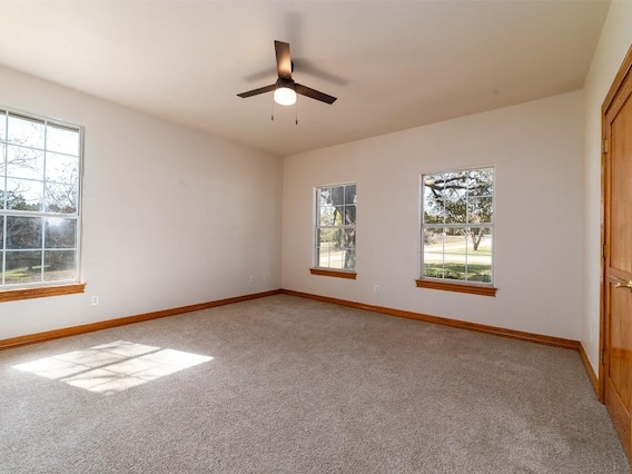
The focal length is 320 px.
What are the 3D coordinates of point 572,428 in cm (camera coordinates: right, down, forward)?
(158, 119, 204)

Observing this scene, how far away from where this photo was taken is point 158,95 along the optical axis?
11.8 feet

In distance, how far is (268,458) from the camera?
1.65 metres

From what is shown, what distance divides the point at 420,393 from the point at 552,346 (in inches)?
83.5

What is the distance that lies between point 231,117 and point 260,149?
1.58 metres

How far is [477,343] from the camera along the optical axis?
11.9ft

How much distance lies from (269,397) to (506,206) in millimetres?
3485

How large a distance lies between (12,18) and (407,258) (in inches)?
190

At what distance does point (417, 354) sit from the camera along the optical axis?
3237 millimetres

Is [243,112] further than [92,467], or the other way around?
[243,112]

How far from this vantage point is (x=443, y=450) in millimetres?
1786

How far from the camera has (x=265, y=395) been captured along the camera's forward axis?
231 centimetres

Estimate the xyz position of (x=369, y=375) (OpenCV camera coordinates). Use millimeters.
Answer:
(450, 1171, 2705)

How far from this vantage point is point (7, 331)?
120 inches

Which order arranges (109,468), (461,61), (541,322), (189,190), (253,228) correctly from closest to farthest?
(109,468) < (461,61) < (541,322) < (189,190) < (253,228)

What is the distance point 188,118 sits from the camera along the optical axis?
4.30 metres

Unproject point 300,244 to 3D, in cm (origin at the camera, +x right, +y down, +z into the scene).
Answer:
(-30, 14, 607)

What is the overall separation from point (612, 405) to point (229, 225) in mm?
4878

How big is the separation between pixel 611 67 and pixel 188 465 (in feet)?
11.8

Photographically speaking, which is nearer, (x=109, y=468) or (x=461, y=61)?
(x=109, y=468)

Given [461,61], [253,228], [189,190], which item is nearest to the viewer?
[461,61]

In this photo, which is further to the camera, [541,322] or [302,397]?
[541,322]

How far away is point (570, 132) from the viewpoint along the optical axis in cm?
357
